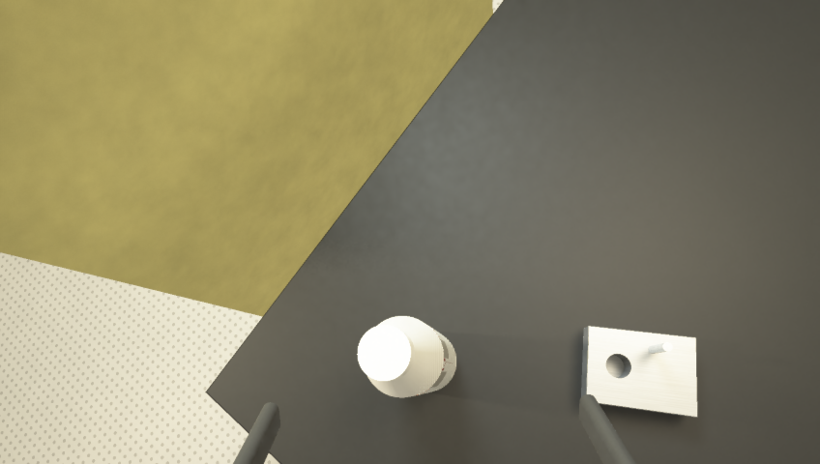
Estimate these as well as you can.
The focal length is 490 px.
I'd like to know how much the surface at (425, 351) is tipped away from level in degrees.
69
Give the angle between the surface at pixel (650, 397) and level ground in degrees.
0
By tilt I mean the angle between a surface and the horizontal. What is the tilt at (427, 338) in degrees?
69
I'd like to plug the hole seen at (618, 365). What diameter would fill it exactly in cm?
1.8
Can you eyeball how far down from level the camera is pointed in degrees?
71
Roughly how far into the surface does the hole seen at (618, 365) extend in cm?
2.3
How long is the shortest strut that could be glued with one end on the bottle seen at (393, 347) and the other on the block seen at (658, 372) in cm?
10.1
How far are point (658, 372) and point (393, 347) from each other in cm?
22.0
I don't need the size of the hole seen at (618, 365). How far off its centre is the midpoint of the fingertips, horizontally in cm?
11.2
